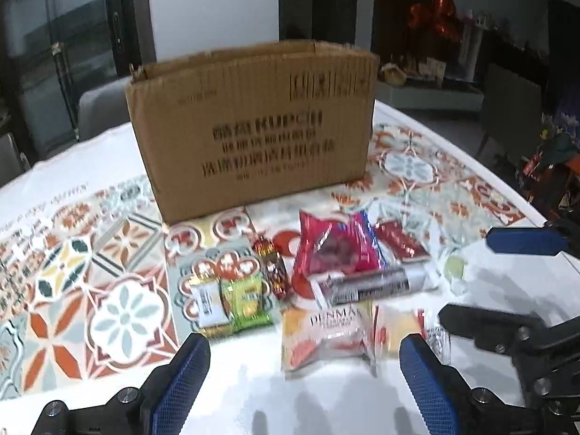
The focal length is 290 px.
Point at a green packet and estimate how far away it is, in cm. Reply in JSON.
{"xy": [243, 294], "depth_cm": 21.0}
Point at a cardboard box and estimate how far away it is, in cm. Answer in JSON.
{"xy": [238, 126], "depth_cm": 22.4}
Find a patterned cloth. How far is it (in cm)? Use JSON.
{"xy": [85, 294], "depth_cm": 21.7}
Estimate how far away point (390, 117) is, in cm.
48.8
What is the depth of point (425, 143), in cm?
41.3
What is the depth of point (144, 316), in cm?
20.6
